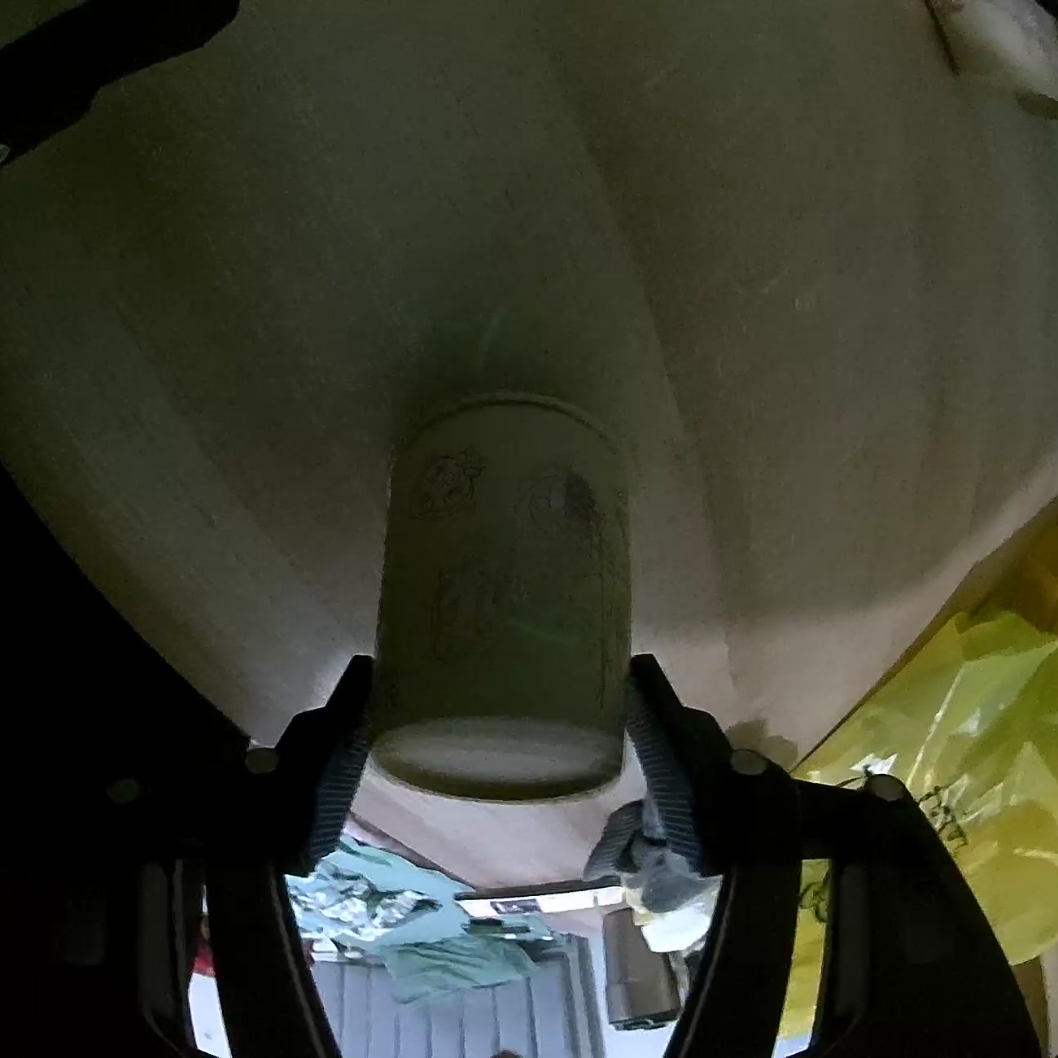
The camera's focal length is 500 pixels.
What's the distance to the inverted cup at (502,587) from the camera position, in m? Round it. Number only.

0.09

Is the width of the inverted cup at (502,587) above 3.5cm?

yes

